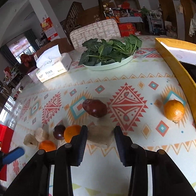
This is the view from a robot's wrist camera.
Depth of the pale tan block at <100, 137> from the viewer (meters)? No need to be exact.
about 0.10 m

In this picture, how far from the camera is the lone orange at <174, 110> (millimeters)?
about 90 mm

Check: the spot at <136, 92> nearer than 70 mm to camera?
no

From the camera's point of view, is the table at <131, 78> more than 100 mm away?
yes

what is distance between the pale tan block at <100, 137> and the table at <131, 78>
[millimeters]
about 145 mm

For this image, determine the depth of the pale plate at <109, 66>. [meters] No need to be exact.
about 0.22 m

